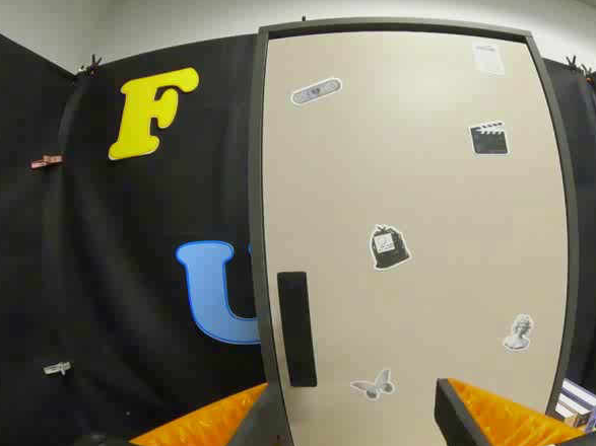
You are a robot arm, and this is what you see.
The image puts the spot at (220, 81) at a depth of 85.4 cm.
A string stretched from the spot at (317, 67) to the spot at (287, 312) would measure 31.5 cm.
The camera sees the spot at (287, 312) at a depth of 33.4 cm.
